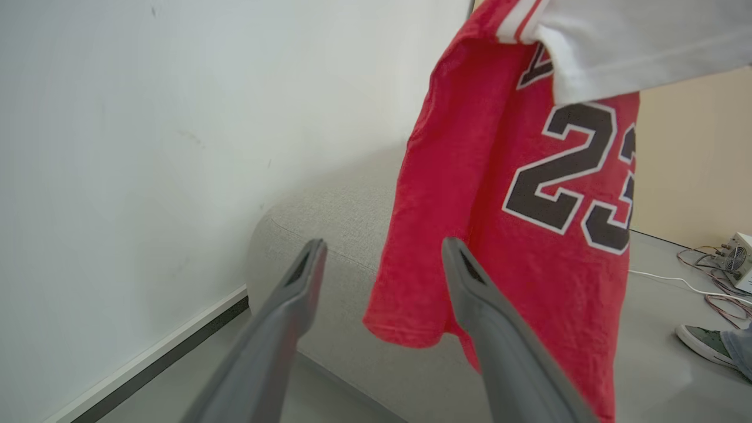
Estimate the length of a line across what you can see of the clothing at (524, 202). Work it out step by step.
True size ≈ 15.3 cm
Edge pixels: (400, 172), (627, 227)
Apparent size = √((627 − 400)² + (227 − 172)²) = 234 px
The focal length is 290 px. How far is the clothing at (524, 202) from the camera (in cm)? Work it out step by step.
Depth = focal length × true size / apparent size = 290 × 15.3 / 234 = 19.0 cm
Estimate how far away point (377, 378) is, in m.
0.427
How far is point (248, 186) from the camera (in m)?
0.603
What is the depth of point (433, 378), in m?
0.379
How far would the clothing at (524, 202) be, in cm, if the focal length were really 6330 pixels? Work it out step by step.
Depth = focal length × true size / apparent size = 6330 × 15.3 / 234 = 413.9 cm
